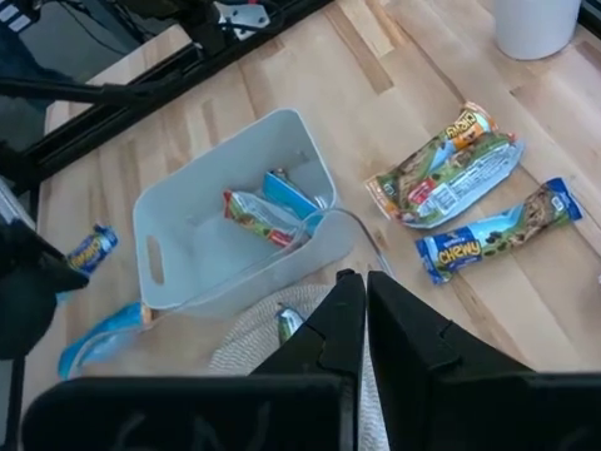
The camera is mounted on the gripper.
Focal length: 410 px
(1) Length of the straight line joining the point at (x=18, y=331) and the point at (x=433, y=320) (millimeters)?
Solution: 358 millimetres
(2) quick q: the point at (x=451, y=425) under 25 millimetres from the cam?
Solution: No
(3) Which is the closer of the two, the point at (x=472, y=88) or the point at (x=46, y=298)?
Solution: The point at (x=46, y=298)
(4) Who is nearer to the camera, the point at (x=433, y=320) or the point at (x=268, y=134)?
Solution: The point at (x=433, y=320)
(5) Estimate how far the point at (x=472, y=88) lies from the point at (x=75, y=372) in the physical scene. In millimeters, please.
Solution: 518 millimetres
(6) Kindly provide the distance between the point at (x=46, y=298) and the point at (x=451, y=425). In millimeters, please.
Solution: 361 millimetres
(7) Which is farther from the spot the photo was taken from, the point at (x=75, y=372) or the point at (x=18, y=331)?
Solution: The point at (x=75, y=372)
